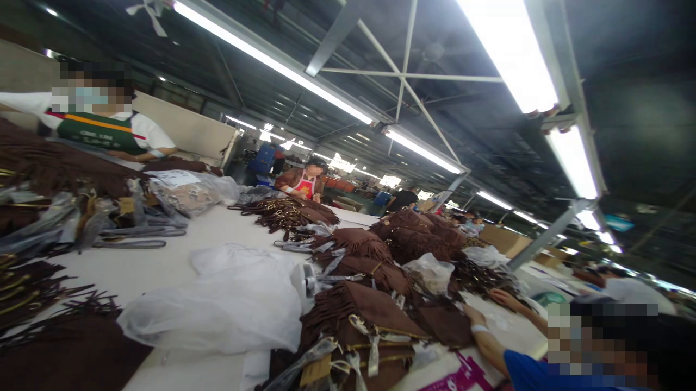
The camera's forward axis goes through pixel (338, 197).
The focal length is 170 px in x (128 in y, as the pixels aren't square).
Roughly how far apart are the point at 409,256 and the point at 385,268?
45.3cm

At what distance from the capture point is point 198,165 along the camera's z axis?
117.6 centimetres

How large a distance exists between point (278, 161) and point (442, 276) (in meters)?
7.311

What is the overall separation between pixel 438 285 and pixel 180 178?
1521 mm

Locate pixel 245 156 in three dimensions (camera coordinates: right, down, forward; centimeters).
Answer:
(-434.5, -253.9, 792.7)

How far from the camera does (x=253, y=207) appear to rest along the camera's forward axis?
3.677 ft

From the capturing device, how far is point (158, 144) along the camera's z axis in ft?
4.206

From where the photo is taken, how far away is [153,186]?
734 millimetres

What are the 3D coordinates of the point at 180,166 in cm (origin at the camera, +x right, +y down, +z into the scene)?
(-106.9, -28.5, 114.9)

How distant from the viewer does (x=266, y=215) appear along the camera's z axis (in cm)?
115.1

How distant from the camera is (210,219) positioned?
856 millimetres

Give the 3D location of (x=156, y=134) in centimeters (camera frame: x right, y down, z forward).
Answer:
(-132.4, -61.6, 123.4)

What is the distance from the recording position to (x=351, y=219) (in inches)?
71.89

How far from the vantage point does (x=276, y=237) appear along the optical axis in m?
0.907

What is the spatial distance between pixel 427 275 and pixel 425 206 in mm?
1591

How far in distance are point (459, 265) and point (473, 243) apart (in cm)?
69.6

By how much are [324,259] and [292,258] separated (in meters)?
0.154

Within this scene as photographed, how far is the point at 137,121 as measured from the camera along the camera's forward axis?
1.133 m
